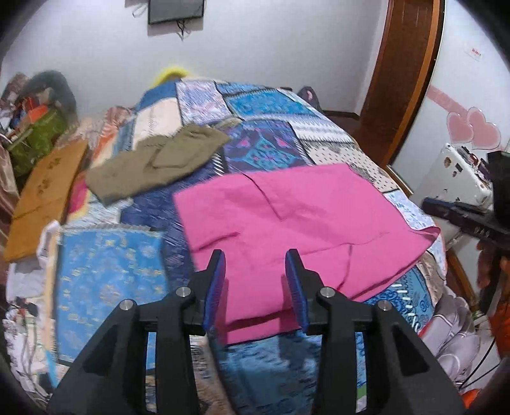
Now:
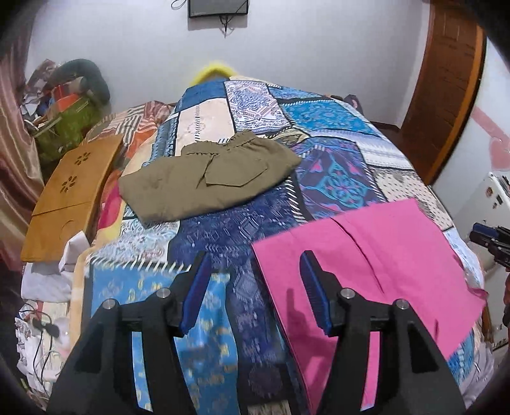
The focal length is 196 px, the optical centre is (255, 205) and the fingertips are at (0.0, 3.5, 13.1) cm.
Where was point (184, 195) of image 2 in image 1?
[135, 178]
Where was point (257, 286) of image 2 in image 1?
[182, 232]
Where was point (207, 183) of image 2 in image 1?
[154, 166]
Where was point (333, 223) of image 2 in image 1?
[240, 175]
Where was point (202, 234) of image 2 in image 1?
[148, 204]
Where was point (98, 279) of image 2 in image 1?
[68, 244]
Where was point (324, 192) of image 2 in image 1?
[249, 162]
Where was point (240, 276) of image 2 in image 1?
[170, 227]
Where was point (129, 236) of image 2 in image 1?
[92, 213]
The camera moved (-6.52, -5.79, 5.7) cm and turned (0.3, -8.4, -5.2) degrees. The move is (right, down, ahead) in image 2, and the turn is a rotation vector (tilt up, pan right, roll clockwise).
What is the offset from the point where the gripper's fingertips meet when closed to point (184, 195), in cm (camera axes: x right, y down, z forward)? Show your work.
Match in image 1: (135, 178)
Lens distortion: too large to triangulate
Depth ≈ 31.7 cm
Right of the camera ≈ -12.1 cm
Down from the camera ≈ -1.7 cm
From the fingertips = (right, down, depth) − fingertips = (-12.1, -1.7, 31.7) − (0.0, 3.5, 13.1) = (-12.1, -5.2, 18.6) cm
Between the fingers? no
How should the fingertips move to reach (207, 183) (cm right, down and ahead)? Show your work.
Match in image 1: (154, 166)
Lens distortion: too large to triangulate
Depth ≈ 34.4 cm
Right of the camera ≈ -8.6 cm
Down from the camera ≈ -4.1 cm
From the fingertips = (right, down, depth) − fingertips = (-8.6, -4.1, 34.4) − (0.0, 3.5, 13.1) = (-8.6, -7.6, 21.3) cm
Between the fingers? no
